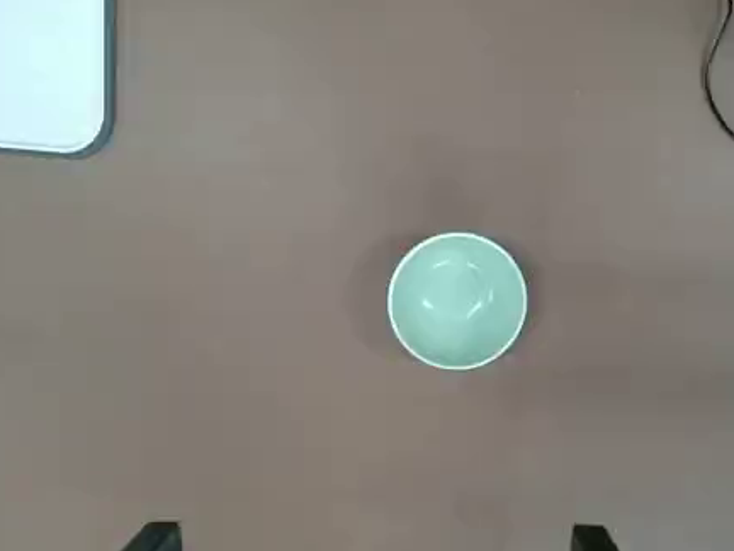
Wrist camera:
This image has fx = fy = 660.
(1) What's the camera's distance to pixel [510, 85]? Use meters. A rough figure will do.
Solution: 0.59 meters
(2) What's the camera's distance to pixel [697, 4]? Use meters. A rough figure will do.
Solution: 0.57 meters
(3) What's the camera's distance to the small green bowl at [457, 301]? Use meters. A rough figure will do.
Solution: 0.61 meters
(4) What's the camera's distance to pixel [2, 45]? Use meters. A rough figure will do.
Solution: 0.62 meters
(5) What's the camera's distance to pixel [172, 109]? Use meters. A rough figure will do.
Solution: 0.62 meters
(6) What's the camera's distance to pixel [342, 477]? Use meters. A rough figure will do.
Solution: 0.65 meters
